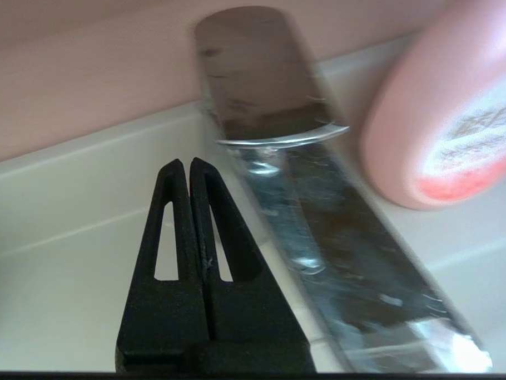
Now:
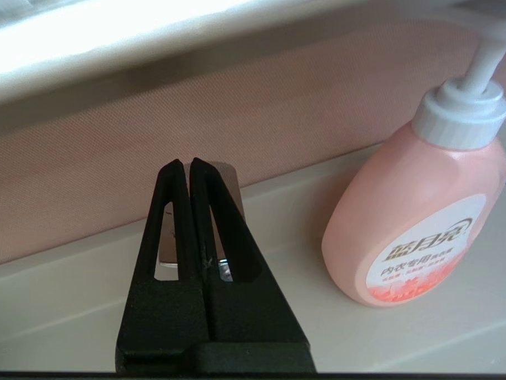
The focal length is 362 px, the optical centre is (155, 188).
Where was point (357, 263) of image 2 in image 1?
[414, 147]
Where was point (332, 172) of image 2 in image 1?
[380, 58]
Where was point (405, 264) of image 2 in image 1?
[472, 148]
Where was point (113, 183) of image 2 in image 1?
[132, 56]
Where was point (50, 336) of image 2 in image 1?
[63, 249]
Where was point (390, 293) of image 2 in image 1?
[445, 188]
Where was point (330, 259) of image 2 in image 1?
[376, 153]
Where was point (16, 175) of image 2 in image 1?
[19, 36]
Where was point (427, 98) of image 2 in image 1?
out of view
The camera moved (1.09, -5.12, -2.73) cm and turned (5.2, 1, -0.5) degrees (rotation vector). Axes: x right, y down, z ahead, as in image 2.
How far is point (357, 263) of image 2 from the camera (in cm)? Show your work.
In image 1: (414, 147)
Lens distortion: small
With the camera's turn undone = (414, 147) rotated by (-5.2, -1, 0.5) degrees = (403, 183)
Shift in y = 183 - 263 = -80 px
Pixels from centre = 183 - 188 = -5 px
Depth = (focal length * move down - pixels from centre * move ahead) / shift = (362 * (-5.12) - (-5) * (-2.73)) / (-80) = (-1853.44 - 13.65) / (-80) = -1867.09 / (-80) = 23.3 cm
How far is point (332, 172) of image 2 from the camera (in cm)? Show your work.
In image 1: (380, 58)
Lens distortion: small
With the camera's turn undone = (380, 58) rotated by (-5.2, -1, 0.5) degrees = (366, 97)
Shift in y = 97 - 172 = -75 px
Pixels from centre = 97 - 188 = -91 px
Depth = (focal length * move down - pixels from centre * move ahead) / shift = (362 * (-5.12) - (-91) * (-2.73)) / (-75) = (-1853.44 - 248.43) / (-75) = -2101.87 / (-75) = 28.0 cm
